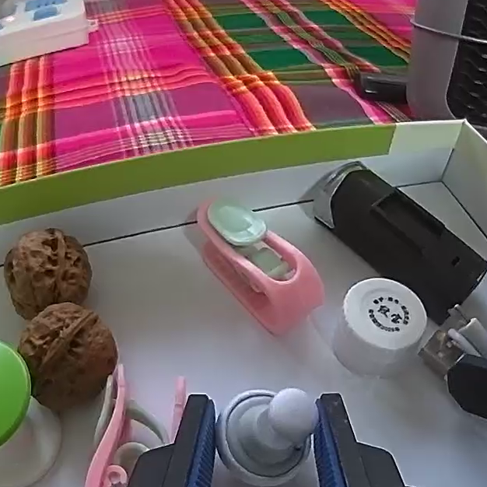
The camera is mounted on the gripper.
With pixel x increasing to the right, is the image centre's x minus the white round cap at (x=381, y=324)'s x-coordinate negative or positive? Answer: negative
An arrow in the image starts at the pink plastic clip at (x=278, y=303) and ends at the white round cap at (x=381, y=324). Ignoring vertical movement, which way does it point, right or left? Answer: right
